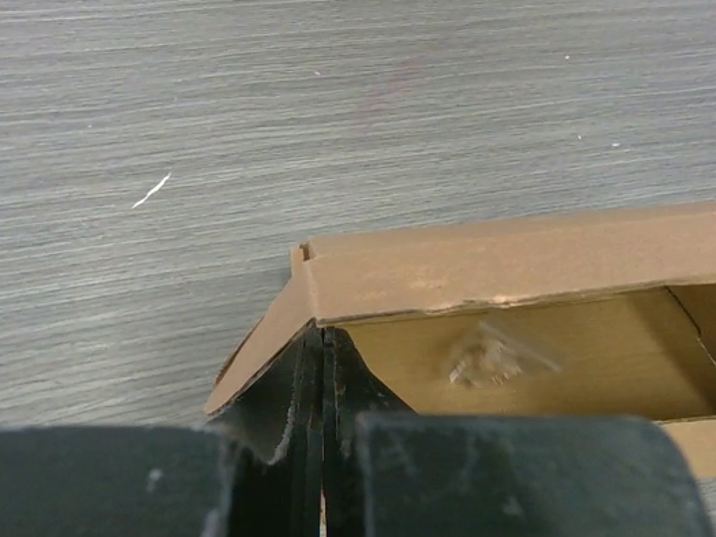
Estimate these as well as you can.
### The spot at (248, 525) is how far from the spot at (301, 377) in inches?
2.6 in

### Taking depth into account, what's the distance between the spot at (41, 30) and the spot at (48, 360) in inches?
7.2 in

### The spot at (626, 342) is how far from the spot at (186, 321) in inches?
7.8 in

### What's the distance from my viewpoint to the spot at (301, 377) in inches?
4.1 in

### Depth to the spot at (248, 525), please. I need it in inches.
1.5 in

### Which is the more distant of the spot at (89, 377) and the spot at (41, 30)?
the spot at (41, 30)

